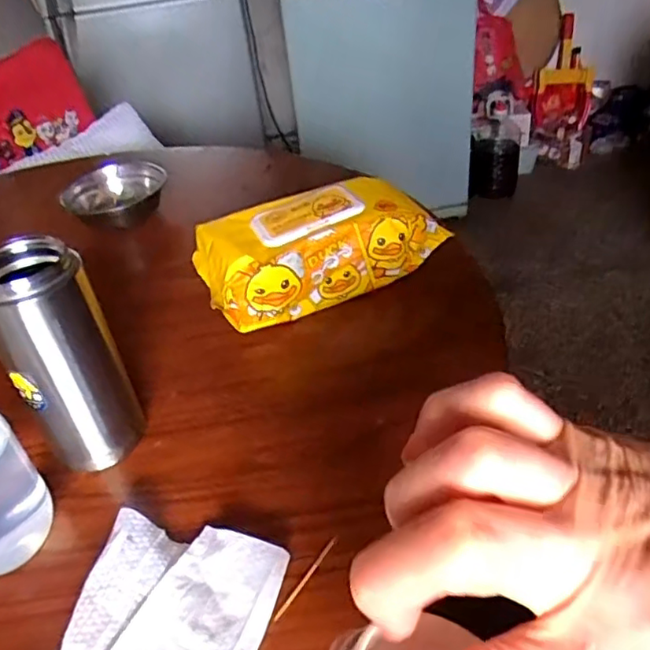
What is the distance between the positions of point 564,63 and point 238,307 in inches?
95.18

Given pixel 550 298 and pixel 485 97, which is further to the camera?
pixel 485 97

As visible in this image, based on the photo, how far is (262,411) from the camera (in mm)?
456

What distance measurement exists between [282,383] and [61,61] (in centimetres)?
99.1

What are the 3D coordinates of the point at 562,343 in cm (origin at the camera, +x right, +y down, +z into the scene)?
(59.7, 4.7, 153.9)

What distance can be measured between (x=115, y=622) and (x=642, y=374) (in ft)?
4.726

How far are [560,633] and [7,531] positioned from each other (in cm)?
32.7

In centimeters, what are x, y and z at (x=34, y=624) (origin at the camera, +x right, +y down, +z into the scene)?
(-16.3, 16.8, 34.3)

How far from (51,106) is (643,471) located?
50.66 inches

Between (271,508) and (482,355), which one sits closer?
(271,508)

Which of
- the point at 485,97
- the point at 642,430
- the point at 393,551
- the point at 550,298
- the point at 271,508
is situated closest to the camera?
the point at 393,551

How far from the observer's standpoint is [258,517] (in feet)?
1.268

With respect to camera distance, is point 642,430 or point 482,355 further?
point 642,430

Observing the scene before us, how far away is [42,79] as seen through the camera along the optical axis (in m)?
1.181

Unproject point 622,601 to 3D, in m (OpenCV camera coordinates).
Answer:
(0.077, 0.071, 0.157)

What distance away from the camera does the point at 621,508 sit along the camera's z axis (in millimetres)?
175

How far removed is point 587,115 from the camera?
2.313 meters

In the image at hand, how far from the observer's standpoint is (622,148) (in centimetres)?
228.5

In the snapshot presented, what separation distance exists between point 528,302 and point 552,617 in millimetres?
1702

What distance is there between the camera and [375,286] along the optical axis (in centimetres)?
55.8

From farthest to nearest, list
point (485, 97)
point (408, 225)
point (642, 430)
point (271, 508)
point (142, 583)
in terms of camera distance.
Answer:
1. point (485, 97)
2. point (642, 430)
3. point (408, 225)
4. point (271, 508)
5. point (142, 583)

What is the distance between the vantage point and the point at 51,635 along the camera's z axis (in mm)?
336

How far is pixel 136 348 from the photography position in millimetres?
519
